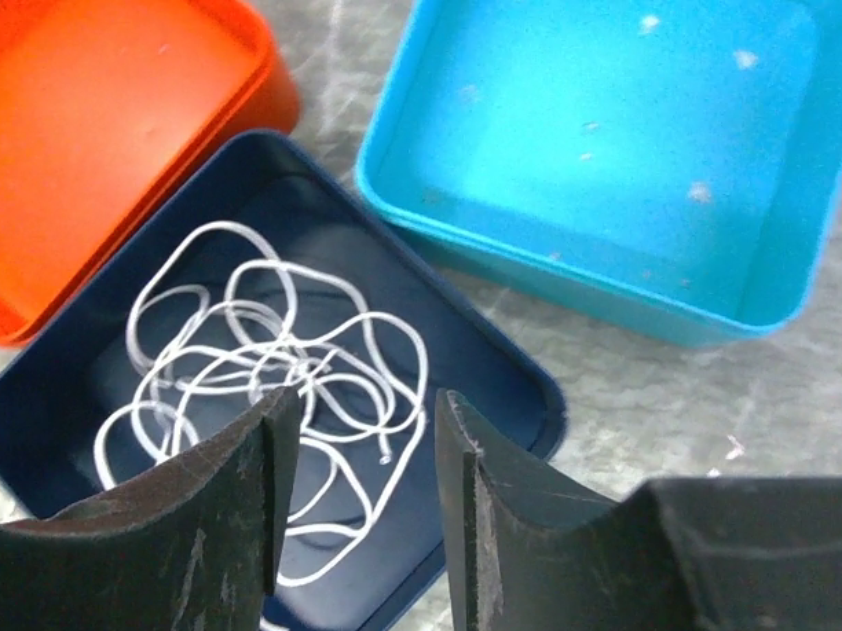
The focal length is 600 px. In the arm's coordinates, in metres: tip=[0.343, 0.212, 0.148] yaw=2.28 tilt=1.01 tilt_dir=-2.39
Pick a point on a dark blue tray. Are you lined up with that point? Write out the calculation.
Dark blue tray: pixel (259, 186)
Going straight down, the gripper lands at: (399, 406)
Offset right in the image ≈ -0.069 m
Offset up in the image ≈ 0.108 m
Image right, in the arm's axes = (cos(yaw), sin(yaw)) = (cos(2.28), sin(2.28)) = (-0.651, 0.759)
Image up, in the arm's axes = (-sin(yaw), cos(yaw)) = (-0.759, -0.651)
Move = offset right * image right + offset up * image up = -0.069 * (-0.651, 0.759) + 0.108 * (-0.759, -0.651) = (-0.037, -0.123) m
Target = tip + move = (0.343, 0.212) + (-0.037, -0.123) = (0.306, 0.089) m
Length of the move = sqrt((-0.037)^2 + (-0.123)^2) = 0.128 m
Lined up (within 0.02 m)? 0.128 >= 0.02, so no
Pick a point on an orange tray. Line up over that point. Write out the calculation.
Orange tray: pixel (7, 120)
Going straight down, the gripper lands at: (399, 406)
Offset right in the image ≈ -0.210 m
Offset up in the image ≈ 0.151 m
Image right, in the arm's axes = (cos(yaw), sin(yaw)) = (cos(2.28), sin(2.28)) = (-0.651, 0.759)
Image up, in the arm's axes = (-sin(yaw), cos(yaw)) = (-0.759, -0.651)
Move = offset right * image right + offset up * image up = -0.210 * (-0.651, 0.759) + 0.151 * (-0.759, -0.651) = (0.022, -0.258) m
Target = tip + move = (0.343, 0.212) + (0.022, -0.258) = (0.365, -0.046) m
Length of the move = sqrt(0.022^2 + (-0.258)^2) = 0.259 m
Lined up before moving (within 0.02 m)? 0.259 >= 0.02, so no
